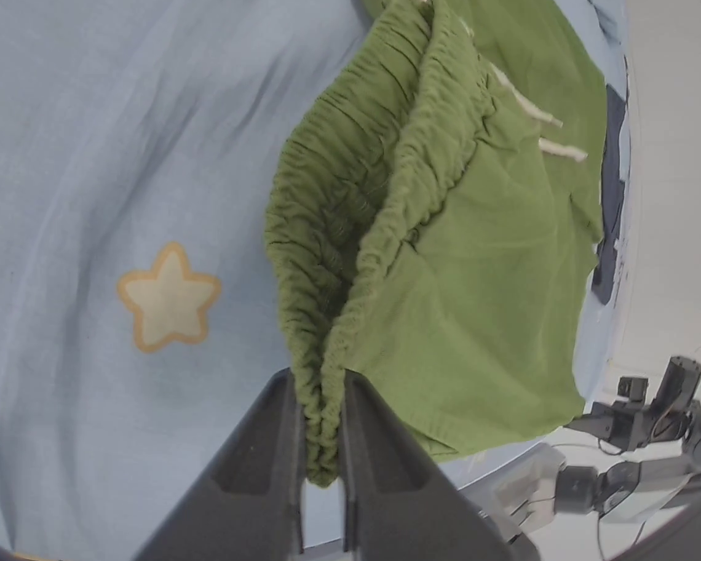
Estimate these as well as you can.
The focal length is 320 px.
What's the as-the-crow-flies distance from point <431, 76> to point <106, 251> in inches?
4.5 in
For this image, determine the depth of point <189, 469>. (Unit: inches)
4.6 in
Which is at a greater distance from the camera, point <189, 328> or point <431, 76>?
point <189, 328>
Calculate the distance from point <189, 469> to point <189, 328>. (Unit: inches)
2.5 in
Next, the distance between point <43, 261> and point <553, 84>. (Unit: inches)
12.6 in
